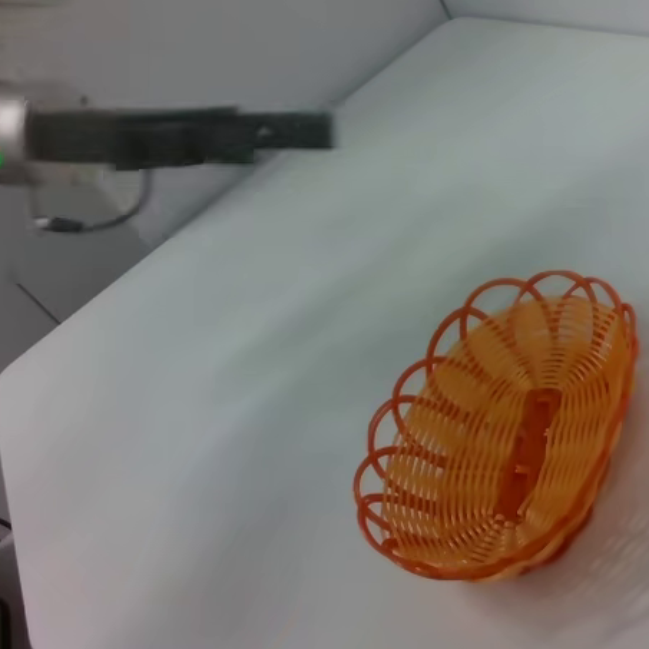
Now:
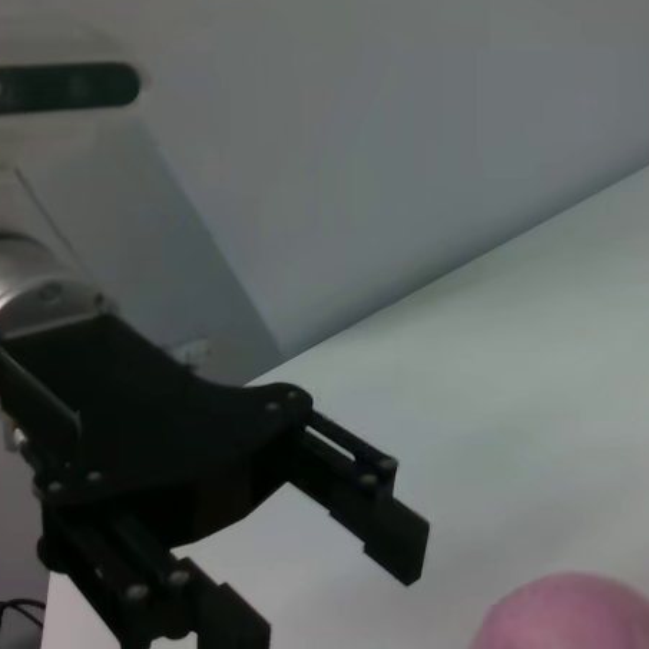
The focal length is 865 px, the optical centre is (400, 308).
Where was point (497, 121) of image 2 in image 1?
[288, 26]
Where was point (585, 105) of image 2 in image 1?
[356, 4]
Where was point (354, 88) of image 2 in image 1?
[166, 15]
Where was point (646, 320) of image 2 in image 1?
[416, 151]
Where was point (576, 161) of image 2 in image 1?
[359, 51]
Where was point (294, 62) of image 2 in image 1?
[112, 0]
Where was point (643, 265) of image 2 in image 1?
[414, 117]
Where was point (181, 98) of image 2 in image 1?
[24, 43]
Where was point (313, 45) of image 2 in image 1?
out of view
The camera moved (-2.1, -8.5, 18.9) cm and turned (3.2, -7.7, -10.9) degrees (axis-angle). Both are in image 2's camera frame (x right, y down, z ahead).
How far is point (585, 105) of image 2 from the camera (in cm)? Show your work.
In image 1: (356, 4)
Lens distortion: small
With the camera's turn undone = (356, 4) rotated by (-3.2, 7.7, 10.9) degrees = (525, 63)
Parallax in x = 525 - 585 = -60 px
Pixels from centre = 525 - 400 = 125 px
Depth = (focal length · move right - pixels from centre · move ahead) / parallax = (865 · (-2.1) - 125 · 18.9) / (-60) = (-1816.5 - 2362.5) / (-60) = -4179 / (-60) = 69.7 cm
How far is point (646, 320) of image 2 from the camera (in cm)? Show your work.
In image 1: (416, 151)
Lens distortion: small
With the camera's turn undone = (416, 151) rotated by (-3.2, 7.7, 10.9) degrees = (557, 215)
Parallax in y = 215 - 320 = -105 px
Pixels from centre = 215 - 308 = -93 px
Depth = (focal length · move down - pixels from centre · move ahead) / parallax = (865 · (-8.5) - (-93) · 18.9) / (-105) = (-7352.5 - (-1757.7)) / (-105) = -5594.8 / (-105) = 53.3 cm
